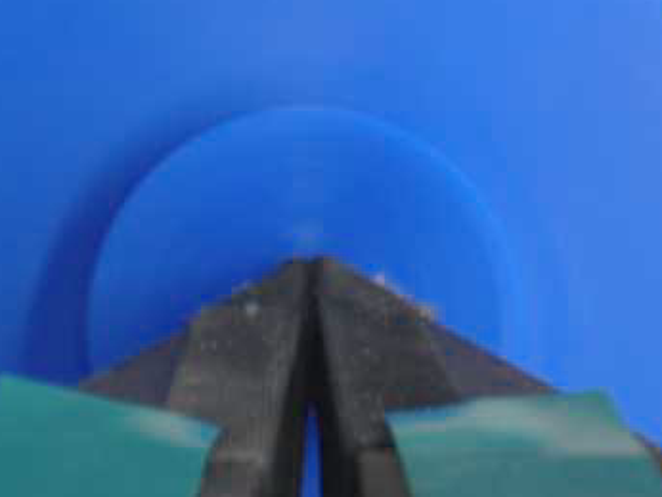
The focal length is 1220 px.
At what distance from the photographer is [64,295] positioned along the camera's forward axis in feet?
0.514

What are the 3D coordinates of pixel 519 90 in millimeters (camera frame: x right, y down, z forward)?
(24, -21, 160)

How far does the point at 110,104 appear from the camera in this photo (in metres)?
0.155

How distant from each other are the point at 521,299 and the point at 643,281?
16 mm

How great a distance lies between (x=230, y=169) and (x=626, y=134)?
0.170ft

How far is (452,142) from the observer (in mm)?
160

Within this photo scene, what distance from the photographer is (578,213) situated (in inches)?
6.34

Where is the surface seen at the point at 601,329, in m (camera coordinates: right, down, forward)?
(0.036, 0.011, 0.162)

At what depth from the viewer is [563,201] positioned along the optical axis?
0.528ft

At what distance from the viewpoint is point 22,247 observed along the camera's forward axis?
15.5cm

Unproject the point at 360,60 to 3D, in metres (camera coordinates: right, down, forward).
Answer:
(0.004, -0.024, 0.158)

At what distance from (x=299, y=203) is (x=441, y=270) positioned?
20 mm

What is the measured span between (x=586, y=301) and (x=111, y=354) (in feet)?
0.205

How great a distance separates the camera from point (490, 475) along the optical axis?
0.079 metres

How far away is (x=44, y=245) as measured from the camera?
15.6 cm

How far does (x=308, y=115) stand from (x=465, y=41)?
0.023 metres

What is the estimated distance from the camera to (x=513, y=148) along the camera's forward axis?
6.30 inches

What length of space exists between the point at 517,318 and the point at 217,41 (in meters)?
0.053
